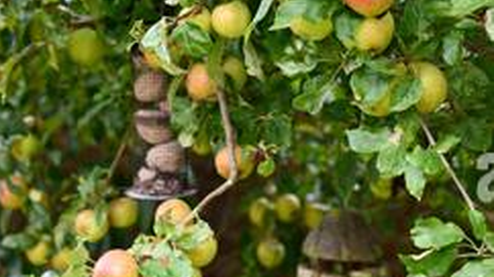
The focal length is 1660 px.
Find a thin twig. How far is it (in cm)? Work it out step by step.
Pixel: (450, 170)
Edge pixels: (421, 119), (474, 210)
Apparent size = √((474 − 421)² + (210 − 119)²) = 105 px
True size ≈ 11.7 cm
Distance = focal length × true size ÷ apparent size = 1660 × 11.7 ÷ 105 = 185.0 cm
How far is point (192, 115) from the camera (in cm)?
231.0
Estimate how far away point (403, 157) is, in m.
1.888
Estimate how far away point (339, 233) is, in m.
2.778
